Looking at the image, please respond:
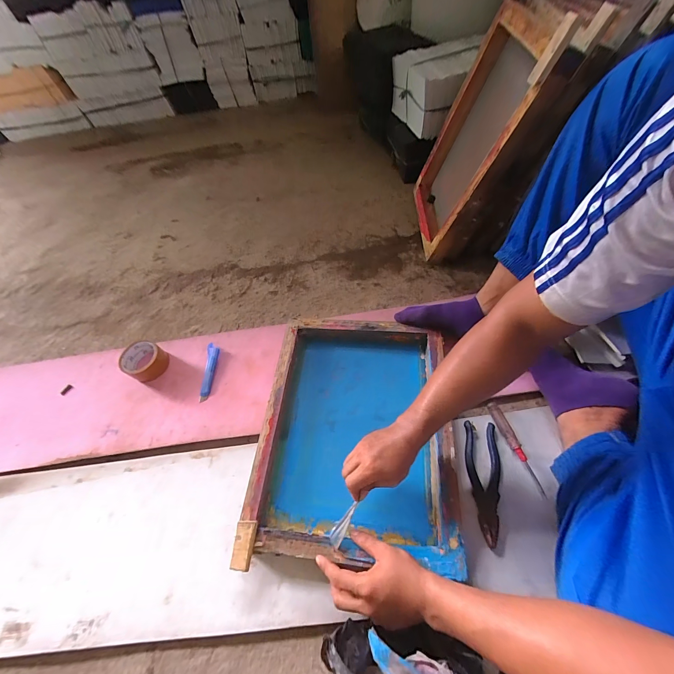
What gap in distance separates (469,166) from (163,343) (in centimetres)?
96.3

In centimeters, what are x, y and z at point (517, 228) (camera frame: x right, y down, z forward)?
(33.4, -20.0, 53.7)

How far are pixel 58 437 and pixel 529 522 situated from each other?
92.6 centimetres

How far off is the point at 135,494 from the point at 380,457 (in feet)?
1.548

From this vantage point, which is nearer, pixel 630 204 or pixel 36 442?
pixel 630 204

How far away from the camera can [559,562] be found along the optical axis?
396 millimetres

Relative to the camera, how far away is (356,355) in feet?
2.181

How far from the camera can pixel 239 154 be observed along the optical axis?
4.106 feet

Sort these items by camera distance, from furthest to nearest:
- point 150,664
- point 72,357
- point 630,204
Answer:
point 72,357
point 150,664
point 630,204

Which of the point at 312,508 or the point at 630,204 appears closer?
the point at 630,204

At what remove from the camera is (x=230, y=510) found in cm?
52.1

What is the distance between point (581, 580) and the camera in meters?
0.361

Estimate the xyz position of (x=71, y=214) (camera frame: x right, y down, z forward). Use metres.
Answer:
(-1.030, -0.474, 1.130)

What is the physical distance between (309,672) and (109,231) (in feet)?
4.302

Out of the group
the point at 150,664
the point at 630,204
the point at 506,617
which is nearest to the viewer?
the point at 630,204

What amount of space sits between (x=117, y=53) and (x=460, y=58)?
1.529 m

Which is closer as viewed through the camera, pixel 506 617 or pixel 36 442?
pixel 506 617

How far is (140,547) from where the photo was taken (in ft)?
1.655

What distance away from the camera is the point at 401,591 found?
1.251ft

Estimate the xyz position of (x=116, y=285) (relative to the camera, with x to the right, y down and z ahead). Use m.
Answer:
(-0.674, -0.159, 0.892)

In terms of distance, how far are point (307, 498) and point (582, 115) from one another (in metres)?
0.747

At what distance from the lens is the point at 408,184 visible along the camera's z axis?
1.013m

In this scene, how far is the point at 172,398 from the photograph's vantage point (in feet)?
2.137
